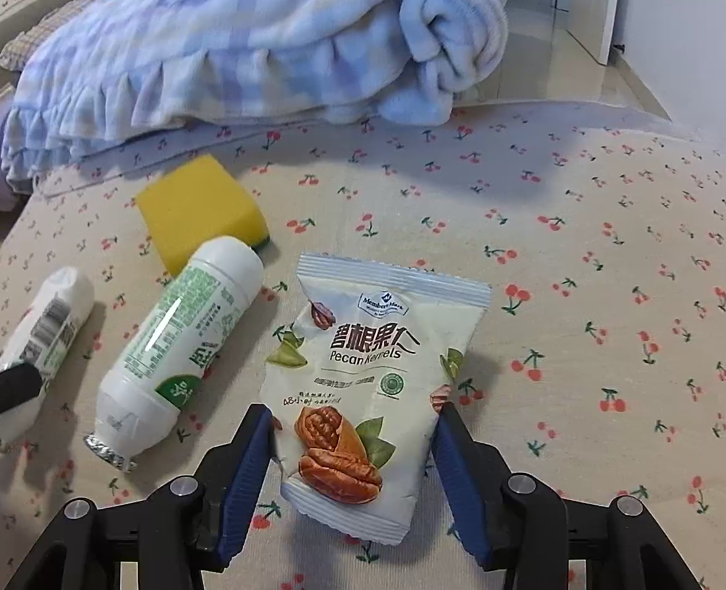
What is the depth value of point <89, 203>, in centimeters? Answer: around 27.6 centimeters
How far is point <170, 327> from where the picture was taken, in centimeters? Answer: around 14.1 centimeters
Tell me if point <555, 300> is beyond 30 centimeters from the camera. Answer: no
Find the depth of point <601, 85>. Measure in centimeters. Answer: around 119.3 centimeters
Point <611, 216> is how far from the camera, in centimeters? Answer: around 20.5 centimeters
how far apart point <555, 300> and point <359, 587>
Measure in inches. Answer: around 6.1 inches
